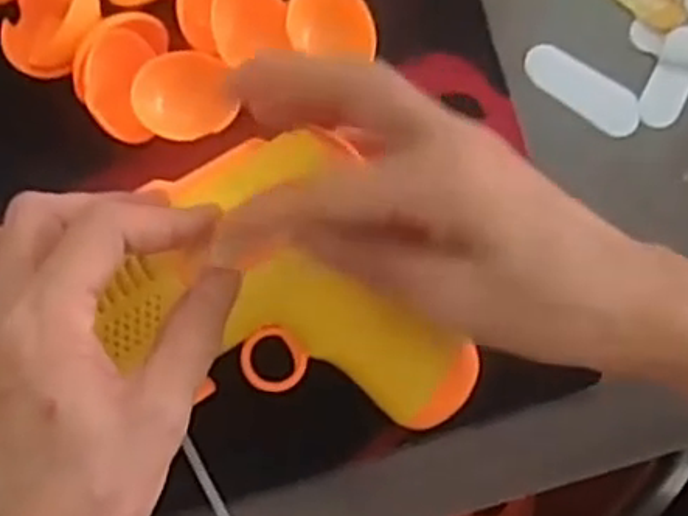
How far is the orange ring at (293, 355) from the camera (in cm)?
35.5
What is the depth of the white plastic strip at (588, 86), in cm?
40.0
